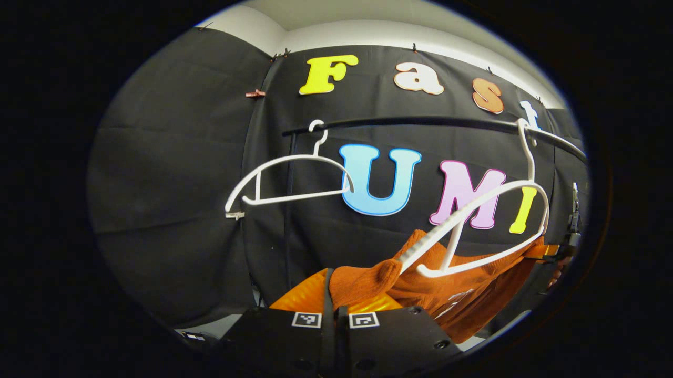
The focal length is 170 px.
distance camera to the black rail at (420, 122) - 8.1 in
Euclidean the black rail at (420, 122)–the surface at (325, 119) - 23.9 in
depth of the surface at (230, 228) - 30.9 in
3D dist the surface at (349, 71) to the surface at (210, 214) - 43.1 in
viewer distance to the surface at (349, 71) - 26.1 in
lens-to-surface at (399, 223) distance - 24.8 in
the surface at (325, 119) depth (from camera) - 28.4 in
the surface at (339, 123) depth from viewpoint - 12.6 in
